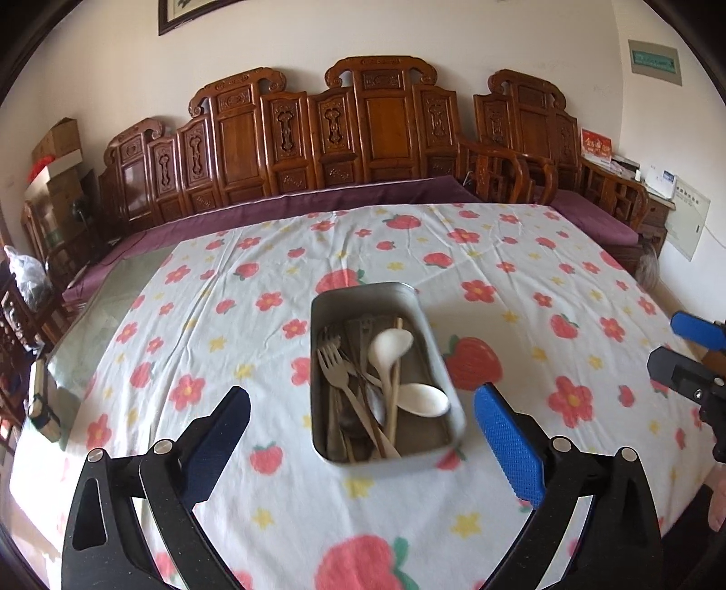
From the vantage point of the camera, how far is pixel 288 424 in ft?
0.854

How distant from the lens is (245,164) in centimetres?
111.1

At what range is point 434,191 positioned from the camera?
40.14 inches

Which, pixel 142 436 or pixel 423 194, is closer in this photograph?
pixel 142 436

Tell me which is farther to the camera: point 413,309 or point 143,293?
point 143,293

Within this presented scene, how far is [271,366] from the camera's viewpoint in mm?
318

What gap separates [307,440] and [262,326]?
0.183 meters

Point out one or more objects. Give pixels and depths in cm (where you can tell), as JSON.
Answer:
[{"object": "carved wooden bench", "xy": [364, 136], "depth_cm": 108.5}, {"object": "metal tray", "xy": [317, 408]}, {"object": "tabletop", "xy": [272, 281], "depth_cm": 45.4}]

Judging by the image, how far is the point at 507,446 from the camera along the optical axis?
0.261 feet

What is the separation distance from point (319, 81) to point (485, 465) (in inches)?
57.66

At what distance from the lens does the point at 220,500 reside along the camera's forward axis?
194 millimetres

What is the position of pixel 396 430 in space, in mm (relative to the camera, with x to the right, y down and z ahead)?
(32, 116, 250)

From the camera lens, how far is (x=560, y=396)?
24.8 centimetres

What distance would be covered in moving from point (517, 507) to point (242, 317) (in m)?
0.418

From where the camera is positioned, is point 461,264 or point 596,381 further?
point 461,264

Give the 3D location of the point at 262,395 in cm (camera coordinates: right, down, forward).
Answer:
(-11.2, 9.7, 28.7)

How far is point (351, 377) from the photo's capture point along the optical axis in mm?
293

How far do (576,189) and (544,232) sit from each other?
1.133 metres
